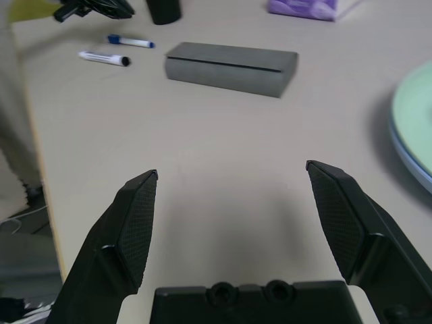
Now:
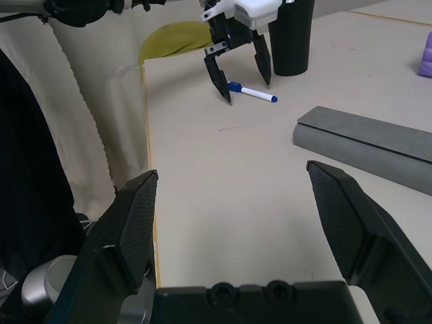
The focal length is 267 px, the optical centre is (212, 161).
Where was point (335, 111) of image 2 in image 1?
[195, 43]
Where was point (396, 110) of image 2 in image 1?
[250, 40]
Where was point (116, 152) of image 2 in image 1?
[11, 141]
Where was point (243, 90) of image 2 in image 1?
[121, 40]
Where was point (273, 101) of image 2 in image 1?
[150, 47]
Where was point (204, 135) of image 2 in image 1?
[84, 85]
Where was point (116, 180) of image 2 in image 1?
[20, 172]
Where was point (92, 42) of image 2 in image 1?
out of view
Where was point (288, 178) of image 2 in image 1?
[161, 105]
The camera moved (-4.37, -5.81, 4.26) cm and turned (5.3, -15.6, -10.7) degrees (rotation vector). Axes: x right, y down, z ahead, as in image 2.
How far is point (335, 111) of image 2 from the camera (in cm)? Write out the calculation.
In image 1: (195, 43)
Lens distortion: small
With the camera's turn undone = (195, 43) rotated by (-5.3, 15.6, 10.7) degrees = (288, 74)
Parallax in x = 288 − 335 = -47 px
Pixels from centre = 288 − 212 = 76 px
Depth = (focal length × move right − pixels from centre × move ahead) ÷ parallax = (267 × (-4.37) − 76 × 4.26) ÷ (-47) = (-1166.79 − 323.76) ÷ (-47) = -1490.55 ÷ (-47) = 31.7 cm
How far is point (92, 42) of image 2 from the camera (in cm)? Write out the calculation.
In image 1: out of view, so can't triangulate
Depth by eye ≈ 98.9 cm
